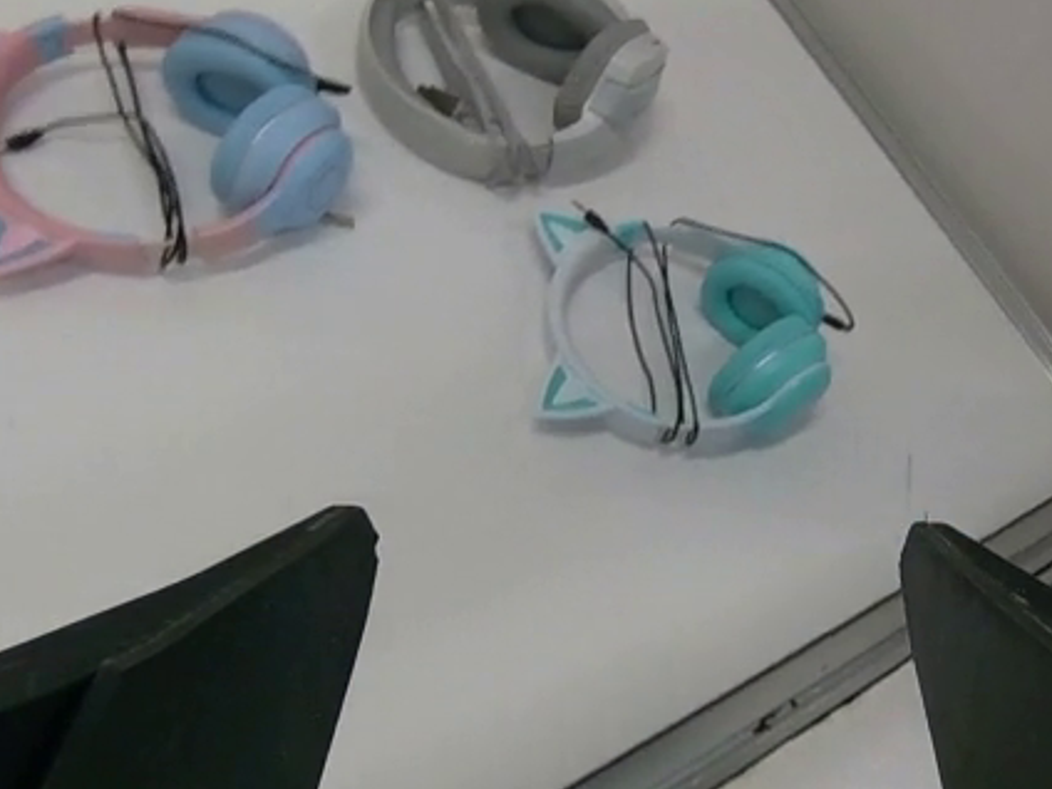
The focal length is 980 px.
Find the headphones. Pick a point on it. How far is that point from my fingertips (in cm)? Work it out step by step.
Where the fingertips would meet: at (632, 532), depth ≈ 14.9 cm
Headphones: at (554, 23), depth ≈ 74.2 cm
Ahead = object depth - fingertip depth = 74.2 - 14.9 = 59.3 cm
Right of the fingertips ≈ -8.4 cm
Down from the fingertips ≈ -32.2 cm
Straight-line distance = √(ahead² + right² + down²) = √(59.3² + (-8.4)² + (-32.2)²) = 68.0 cm
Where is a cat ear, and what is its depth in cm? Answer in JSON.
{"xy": [13, 246], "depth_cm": 51.1}
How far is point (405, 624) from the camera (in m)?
0.520
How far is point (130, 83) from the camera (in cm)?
60.5
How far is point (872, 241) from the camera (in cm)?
86.9
